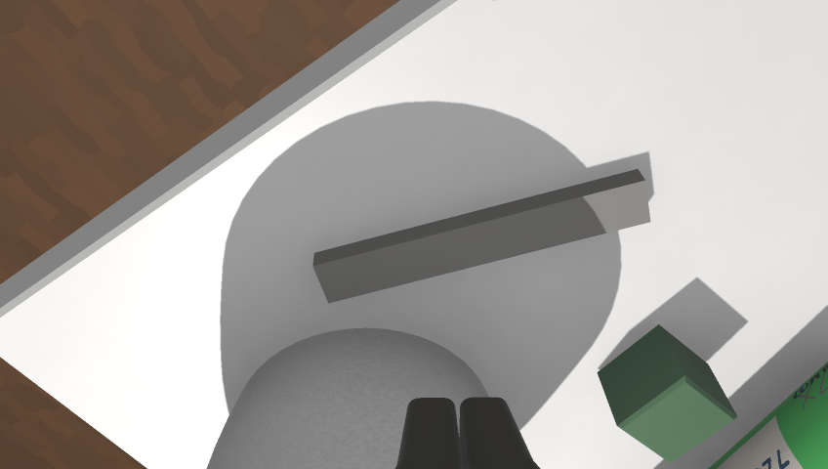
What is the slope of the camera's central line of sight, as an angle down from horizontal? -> roughly 58°
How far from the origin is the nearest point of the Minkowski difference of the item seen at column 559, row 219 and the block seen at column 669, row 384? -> roughly 1.8 inches
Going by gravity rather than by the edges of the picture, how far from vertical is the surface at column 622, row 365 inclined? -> roughly 0°
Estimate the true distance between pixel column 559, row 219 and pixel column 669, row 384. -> roughly 2.5 inches
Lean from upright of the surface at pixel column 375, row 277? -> roughly 90°
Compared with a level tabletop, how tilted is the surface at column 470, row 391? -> roughly 81°
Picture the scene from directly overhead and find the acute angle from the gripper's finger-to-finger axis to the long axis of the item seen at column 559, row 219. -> roughly 15°
